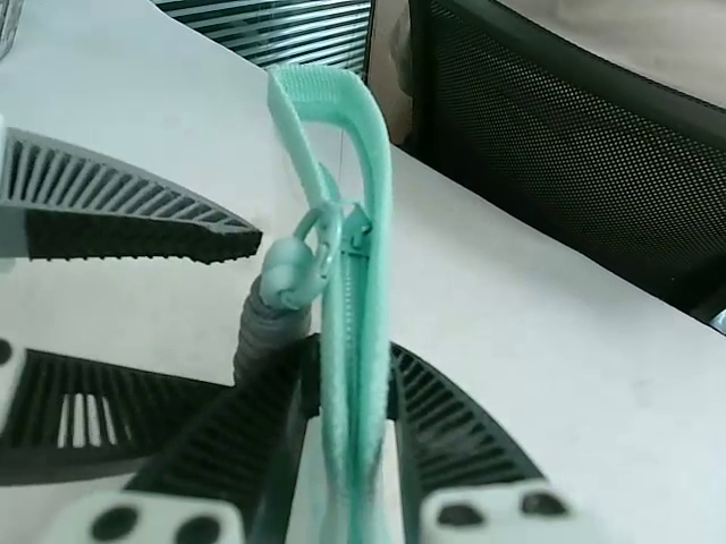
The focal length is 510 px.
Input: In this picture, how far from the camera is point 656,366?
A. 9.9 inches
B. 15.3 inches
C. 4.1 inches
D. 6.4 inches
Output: B.
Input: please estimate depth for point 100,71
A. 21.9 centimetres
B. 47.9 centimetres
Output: B.
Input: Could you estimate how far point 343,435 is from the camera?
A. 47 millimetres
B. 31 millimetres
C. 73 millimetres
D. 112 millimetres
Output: D.
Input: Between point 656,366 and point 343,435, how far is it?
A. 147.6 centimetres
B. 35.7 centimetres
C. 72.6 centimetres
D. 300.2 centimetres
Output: B.
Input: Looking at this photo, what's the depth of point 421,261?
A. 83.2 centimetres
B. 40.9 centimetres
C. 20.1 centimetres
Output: B.
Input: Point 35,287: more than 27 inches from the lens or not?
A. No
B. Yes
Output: A.
